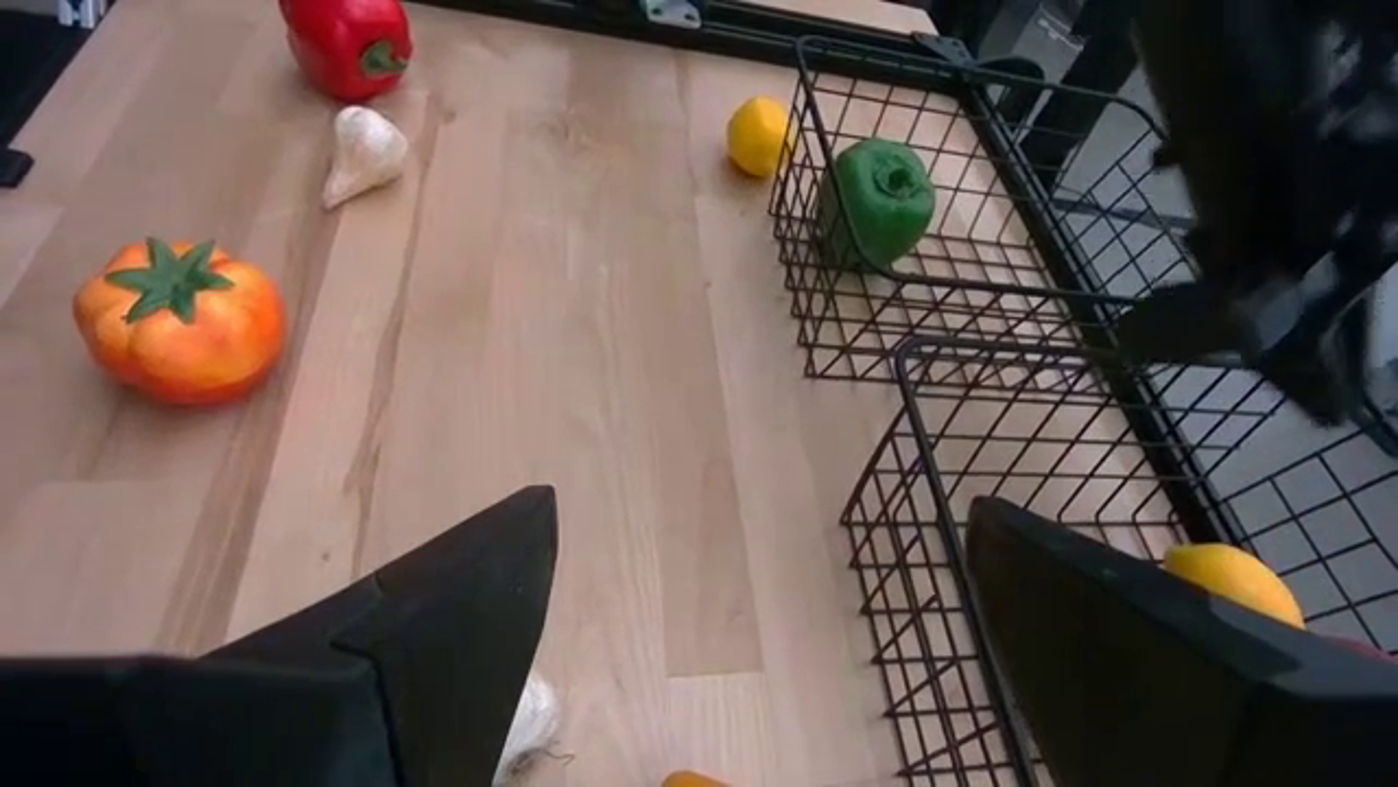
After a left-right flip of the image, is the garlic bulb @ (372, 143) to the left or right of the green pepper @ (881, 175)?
right
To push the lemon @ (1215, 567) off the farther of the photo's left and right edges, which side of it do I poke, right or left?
right
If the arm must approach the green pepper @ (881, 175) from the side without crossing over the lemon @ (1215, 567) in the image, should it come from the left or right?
left
